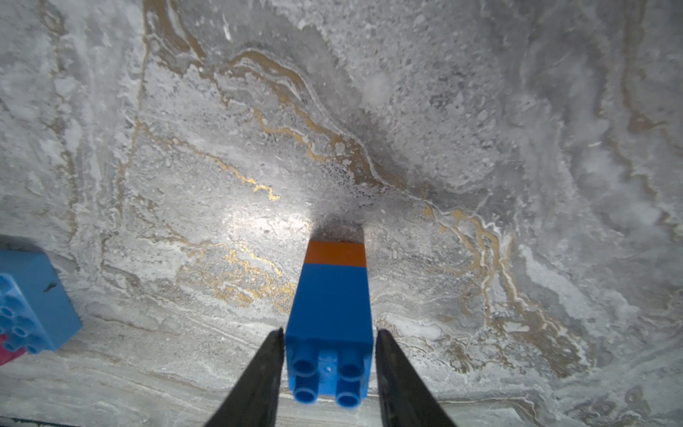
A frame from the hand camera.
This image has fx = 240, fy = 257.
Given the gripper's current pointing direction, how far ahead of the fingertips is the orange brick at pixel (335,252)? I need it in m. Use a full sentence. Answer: The approach-axis offset between the TCP and the orange brick at pixel (335,252) is 0.041 meters.
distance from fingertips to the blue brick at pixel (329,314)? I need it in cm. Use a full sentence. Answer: The blue brick at pixel (329,314) lies roughly 1.3 centimeters from the fingertips.
